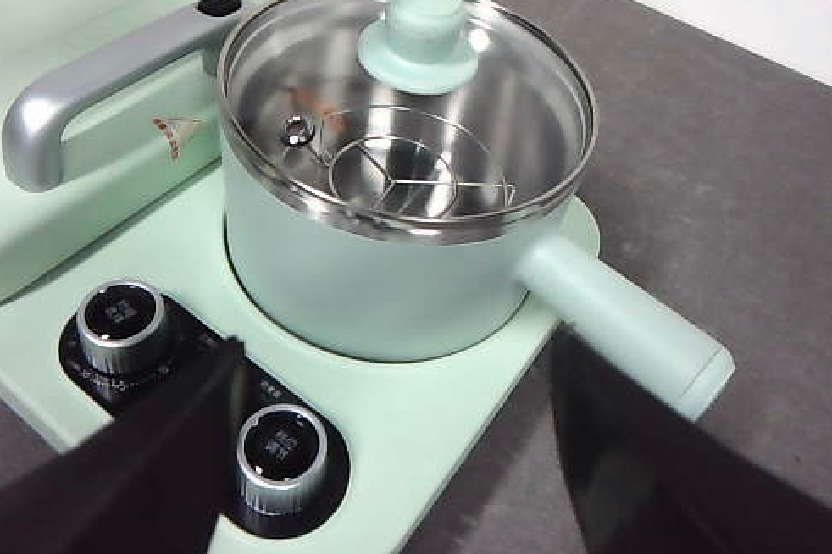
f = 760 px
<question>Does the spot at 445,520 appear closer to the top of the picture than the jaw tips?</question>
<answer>no</answer>
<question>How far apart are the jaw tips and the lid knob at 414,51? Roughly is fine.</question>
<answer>184 millimetres</answer>
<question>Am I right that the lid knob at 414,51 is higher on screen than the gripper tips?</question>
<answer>yes</answer>
